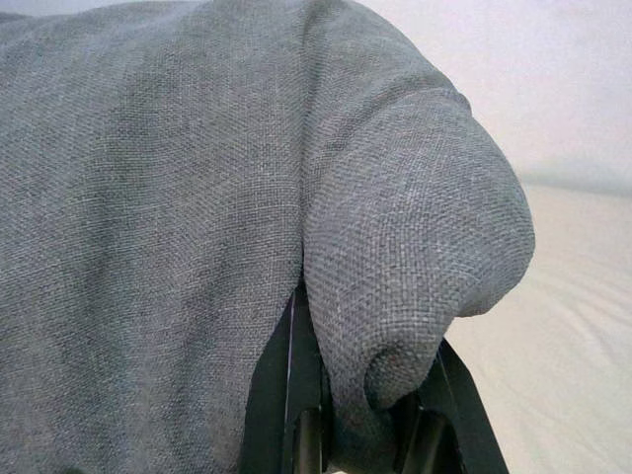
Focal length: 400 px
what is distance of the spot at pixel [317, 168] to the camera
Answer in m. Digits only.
0.101
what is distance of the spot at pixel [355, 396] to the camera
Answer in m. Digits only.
0.067
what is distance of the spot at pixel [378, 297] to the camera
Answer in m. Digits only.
0.065
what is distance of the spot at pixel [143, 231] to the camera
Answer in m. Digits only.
0.102
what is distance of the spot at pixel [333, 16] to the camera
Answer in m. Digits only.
0.140
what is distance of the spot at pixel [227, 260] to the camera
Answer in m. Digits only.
0.098
